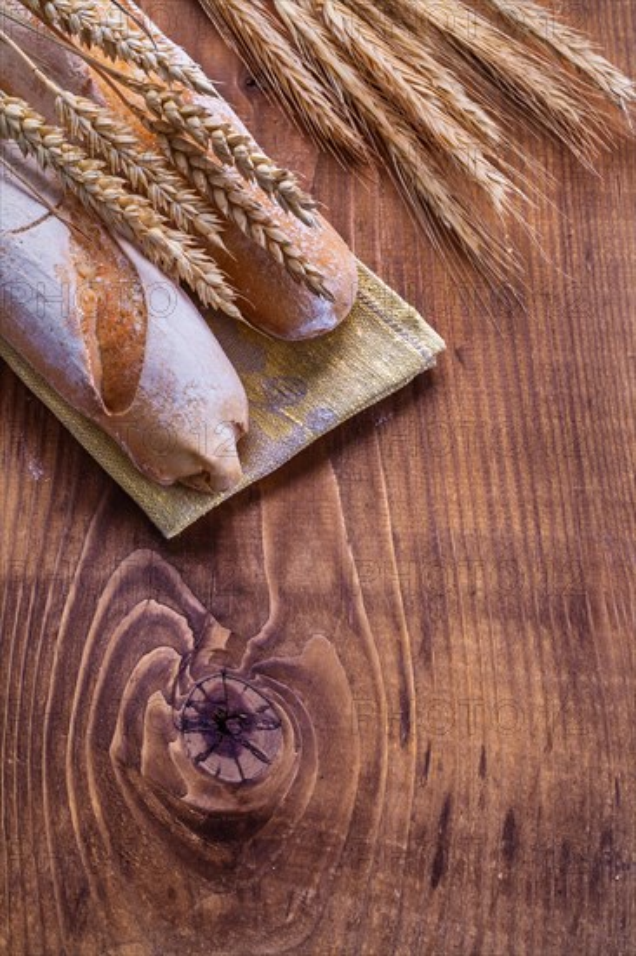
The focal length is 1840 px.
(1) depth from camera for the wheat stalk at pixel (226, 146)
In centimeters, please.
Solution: ~58.6 cm.
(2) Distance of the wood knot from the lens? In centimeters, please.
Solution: ~61.4 cm.
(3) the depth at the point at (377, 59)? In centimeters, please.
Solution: ~66.8 cm.
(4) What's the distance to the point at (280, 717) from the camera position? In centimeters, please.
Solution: ~61.7 cm.
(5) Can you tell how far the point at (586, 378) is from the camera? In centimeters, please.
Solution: ~65.8 cm.
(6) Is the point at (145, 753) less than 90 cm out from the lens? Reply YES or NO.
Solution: YES.
